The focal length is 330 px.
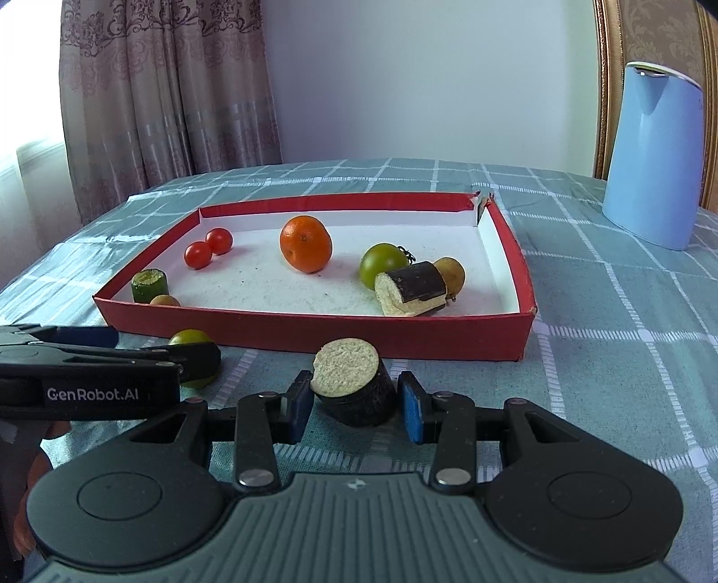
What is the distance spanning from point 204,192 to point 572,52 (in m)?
1.048

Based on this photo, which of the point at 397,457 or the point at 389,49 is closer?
the point at 397,457

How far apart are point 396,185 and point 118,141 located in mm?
911

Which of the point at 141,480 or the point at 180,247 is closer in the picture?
the point at 141,480

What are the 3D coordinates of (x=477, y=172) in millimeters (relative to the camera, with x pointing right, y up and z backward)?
(206, 211, -511)

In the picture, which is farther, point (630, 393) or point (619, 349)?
point (619, 349)

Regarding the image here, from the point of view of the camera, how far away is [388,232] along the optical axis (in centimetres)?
31.9

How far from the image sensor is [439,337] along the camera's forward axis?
0.554 feet

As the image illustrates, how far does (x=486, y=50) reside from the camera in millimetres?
761

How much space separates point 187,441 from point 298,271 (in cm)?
21.5

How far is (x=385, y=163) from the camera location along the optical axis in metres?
0.585

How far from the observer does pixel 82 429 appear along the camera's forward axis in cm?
14.3

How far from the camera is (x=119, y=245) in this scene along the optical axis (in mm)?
389

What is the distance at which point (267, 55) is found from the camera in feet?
3.584

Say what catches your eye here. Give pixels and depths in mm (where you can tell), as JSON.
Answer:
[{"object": "green cucumber stub", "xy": [149, 285], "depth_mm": 229}, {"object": "yellowish round fruit", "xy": [451, 274], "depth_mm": 213}, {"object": "small tan fruit", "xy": [165, 301]}, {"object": "orange mandarin", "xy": [306, 243], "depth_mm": 249}, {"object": "white floor", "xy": [300, 290], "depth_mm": 251}]

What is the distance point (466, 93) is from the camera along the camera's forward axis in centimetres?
88.2

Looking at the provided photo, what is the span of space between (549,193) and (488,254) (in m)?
0.255

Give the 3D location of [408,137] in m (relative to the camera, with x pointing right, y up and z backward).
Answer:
(0.185, 0.561, -1.063)
